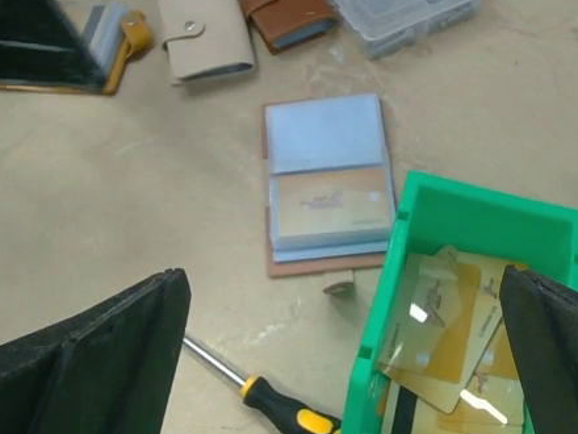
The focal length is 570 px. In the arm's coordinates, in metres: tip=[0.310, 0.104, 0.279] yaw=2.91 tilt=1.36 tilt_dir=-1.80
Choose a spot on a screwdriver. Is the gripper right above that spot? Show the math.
Screwdriver: pixel (309, 428)
Going straight down, the gripper lands at: (352, 384)
Offset right in the image: about -0.027 m
Offset up in the image: about -0.017 m
Image right, in the arm's axes = (cos(yaw), sin(yaw)) = (cos(2.91), sin(2.91)) = (-0.973, 0.230)
Image up, in the arm's axes = (-sin(yaw), cos(yaw)) = (-0.230, -0.973)
Move = offset right * image right + offset up * image up = -0.027 * (-0.973, 0.230) + (-0.017) * (-0.230, -0.973) = (0.030, 0.010) m
Goal = tip + move = (0.310, 0.104) + (0.030, 0.010) = (0.340, 0.114) m
Distance to move = sqrt(0.030^2 + 0.010^2) = 0.032 m
Lined up (within 0.02 m)? 0.032 >= 0.02, so no
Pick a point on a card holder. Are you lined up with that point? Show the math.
Card holder: pixel (201, 29)
Going straight down, the gripper lands at: (352, 384)
Offset right in the image: about -0.140 m
Offset up in the image: about 0.315 m
Image right, in the arm's axes = (cos(yaw), sin(yaw)) = (cos(2.91), sin(2.91)) = (-0.973, 0.230)
Image up, in the arm's axes = (-sin(yaw), cos(yaw)) = (-0.230, -0.973)
Move = offset right * image right + offset up * image up = -0.140 * (-0.973, 0.230) + 0.315 * (-0.230, -0.973) = (0.064, -0.339) m
Goal = tip + move = (0.310, 0.104) + (0.064, -0.339) = (0.374, -0.235) m
Distance to move = sqrt(0.064^2 + (-0.339)^2) = 0.345 m
Lined up (within 0.02 m)? 0.345 >= 0.02, so no
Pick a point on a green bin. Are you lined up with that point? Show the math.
Green bin: pixel (495, 224)
Going straight down, the gripper lands at: (352, 384)
Offset right in the image: about 0.096 m
Offset up in the image: about 0.106 m
Image right, in the arm's axes = (cos(yaw), sin(yaw)) = (cos(2.91), sin(2.91)) = (-0.973, 0.230)
Image up, in the arm's axes = (-sin(yaw), cos(yaw)) = (-0.230, -0.973)
Move = offset right * image right + offset up * image up = 0.096 * (-0.973, 0.230) + 0.106 * (-0.230, -0.973) = (-0.118, -0.081) m
Goal = tip + move = (0.310, 0.104) + (-0.118, -0.081) = (0.192, 0.023) m
Distance to move = sqrt((-0.118)^2 + (-0.081)^2) = 0.143 m
Lined up (within 0.02 m)? 0.143 >= 0.02, so no
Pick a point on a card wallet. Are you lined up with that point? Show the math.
Card wallet: pixel (287, 9)
Going straight down, the gripper lands at: (352, 384)
Offset right in the image: about -0.063 m
Offset up in the image: about 0.342 m
Image right, in the arm's axes = (cos(yaw), sin(yaw)) = (cos(2.91), sin(2.91)) = (-0.973, 0.230)
Image up, in the arm's axes = (-sin(yaw), cos(yaw)) = (-0.230, -0.973)
Move = offset right * image right + offset up * image up = -0.063 * (-0.973, 0.230) + 0.342 * (-0.230, -0.973) = (-0.017, -0.347) m
Goal = tip + move = (0.310, 0.104) + (-0.017, -0.347) = (0.293, -0.243) m
Distance to move = sqrt((-0.017)^2 + (-0.347)^2) = 0.347 m
Lined up (within 0.02 m)? 0.347 >= 0.02, so no
